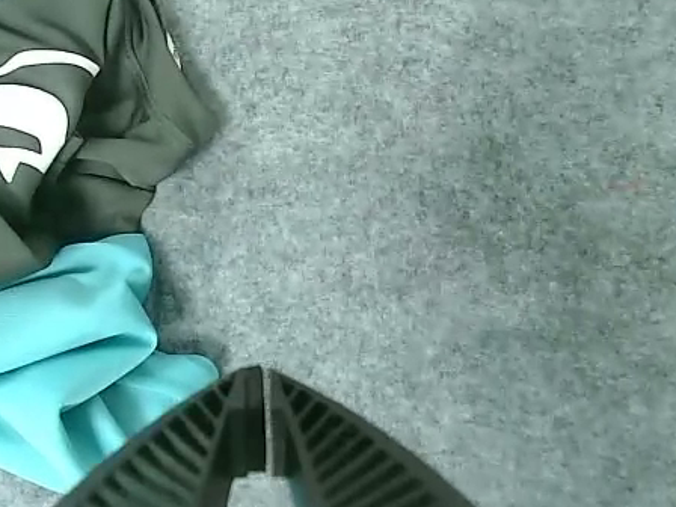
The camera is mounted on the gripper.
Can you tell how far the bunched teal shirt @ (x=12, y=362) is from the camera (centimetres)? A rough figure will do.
around 25 cm

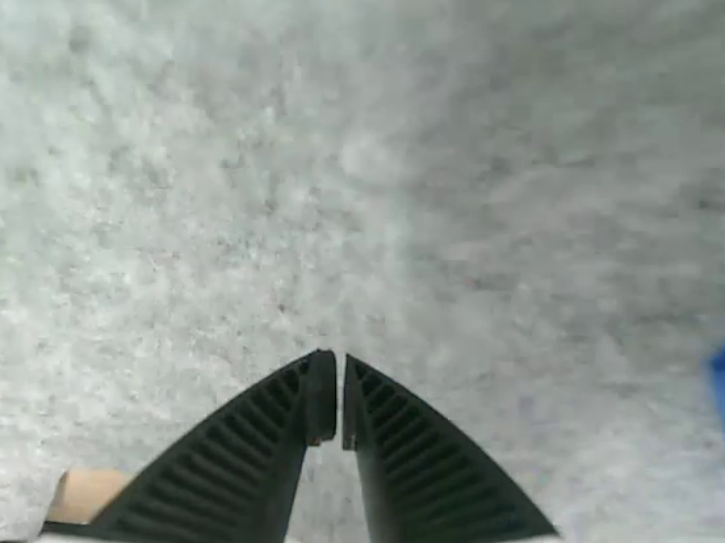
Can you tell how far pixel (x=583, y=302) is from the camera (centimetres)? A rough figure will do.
around 16 cm

